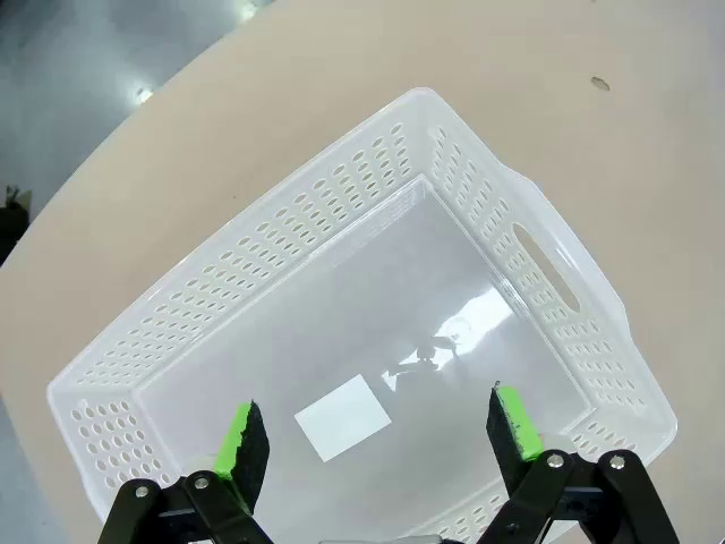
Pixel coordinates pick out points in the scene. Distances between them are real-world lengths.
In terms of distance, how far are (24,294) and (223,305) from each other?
0.781 ft

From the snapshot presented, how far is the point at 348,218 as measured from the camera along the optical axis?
0.244 m

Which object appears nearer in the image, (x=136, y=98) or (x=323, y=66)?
(x=323, y=66)

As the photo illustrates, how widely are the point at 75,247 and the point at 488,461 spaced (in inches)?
13.84

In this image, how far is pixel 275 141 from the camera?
0.886 feet

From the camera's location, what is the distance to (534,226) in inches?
6.65

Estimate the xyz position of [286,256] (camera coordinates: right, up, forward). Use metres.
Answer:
(-0.045, 0.012, 0.239)

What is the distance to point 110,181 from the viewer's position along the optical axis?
290mm

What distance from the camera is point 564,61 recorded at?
247 millimetres

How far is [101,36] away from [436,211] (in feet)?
7.092

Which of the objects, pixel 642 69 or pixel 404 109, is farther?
pixel 642 69

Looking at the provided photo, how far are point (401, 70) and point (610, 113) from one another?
15.3 centimetres

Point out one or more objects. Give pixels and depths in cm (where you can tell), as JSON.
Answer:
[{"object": "white perforated basket", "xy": [339, 192], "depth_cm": 21.0}, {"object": "oval handle cutout", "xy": [546, 265]}, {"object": "white rectangular label", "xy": [343, 418], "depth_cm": 23.8}, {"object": "tan bench", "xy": [544, 68], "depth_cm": 24.9}]

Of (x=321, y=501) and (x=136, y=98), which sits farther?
(x=136, y=98)

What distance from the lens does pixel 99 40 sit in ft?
4.886

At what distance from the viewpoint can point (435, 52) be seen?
0.860 ft

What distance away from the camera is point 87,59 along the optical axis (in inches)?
58.15

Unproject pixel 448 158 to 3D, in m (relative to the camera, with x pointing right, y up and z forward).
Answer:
(0.045, 0.062, 0.204)
